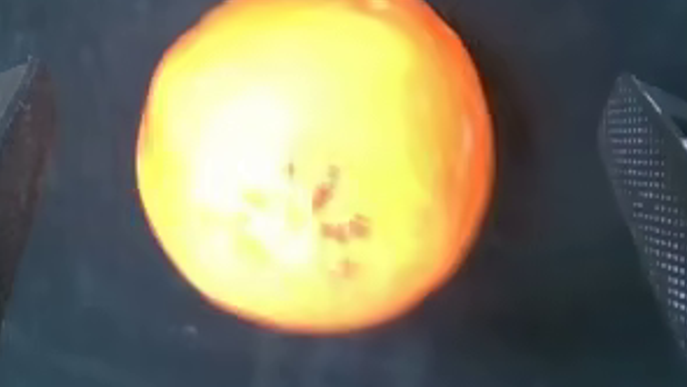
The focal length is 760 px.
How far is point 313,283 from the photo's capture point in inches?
5.37

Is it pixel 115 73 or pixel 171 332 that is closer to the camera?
pixel 115 73

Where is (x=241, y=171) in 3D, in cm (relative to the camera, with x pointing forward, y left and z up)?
(12.8, 1.8, 0.4)

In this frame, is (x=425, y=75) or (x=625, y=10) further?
(x=625, y=10)

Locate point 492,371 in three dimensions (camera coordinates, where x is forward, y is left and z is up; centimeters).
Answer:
(22.8, -4.2, -5.1)

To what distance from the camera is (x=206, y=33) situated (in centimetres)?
13.6

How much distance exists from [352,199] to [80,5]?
0.102 m

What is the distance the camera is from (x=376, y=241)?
0.132m

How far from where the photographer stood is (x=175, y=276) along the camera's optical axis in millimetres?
226

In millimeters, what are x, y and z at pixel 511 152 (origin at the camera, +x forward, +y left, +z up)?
(193, -41, 11)

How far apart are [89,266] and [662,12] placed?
6.71 inches

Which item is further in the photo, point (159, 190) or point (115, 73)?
point (115, 73)

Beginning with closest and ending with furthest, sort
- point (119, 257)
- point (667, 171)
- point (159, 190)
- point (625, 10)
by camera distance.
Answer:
point (667, 171) → point (159, 190) → point (625, 10) → point (119, 257)

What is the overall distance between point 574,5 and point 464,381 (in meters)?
0.114

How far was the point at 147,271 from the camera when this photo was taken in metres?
0.226

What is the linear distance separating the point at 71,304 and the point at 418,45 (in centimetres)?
15.6

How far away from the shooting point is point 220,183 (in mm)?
130

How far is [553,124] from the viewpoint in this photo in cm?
18.8

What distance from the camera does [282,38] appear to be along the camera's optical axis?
12.8 centimetres

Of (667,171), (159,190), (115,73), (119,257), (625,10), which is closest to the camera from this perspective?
(667,171)

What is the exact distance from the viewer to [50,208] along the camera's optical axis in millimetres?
219

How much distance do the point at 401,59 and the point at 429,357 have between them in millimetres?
121

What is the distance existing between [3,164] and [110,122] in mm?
103
